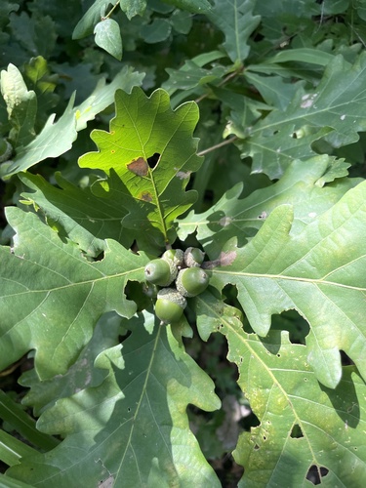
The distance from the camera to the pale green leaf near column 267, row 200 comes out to 0.48 meters.
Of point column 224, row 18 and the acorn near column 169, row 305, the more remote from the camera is point column 224, row 18.
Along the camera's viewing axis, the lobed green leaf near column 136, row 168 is 0.43 meters out.
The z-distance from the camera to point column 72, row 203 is 0.47 meters.
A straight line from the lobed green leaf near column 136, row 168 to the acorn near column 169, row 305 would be 0.08 meters long.
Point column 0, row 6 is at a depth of 0.55 meters.
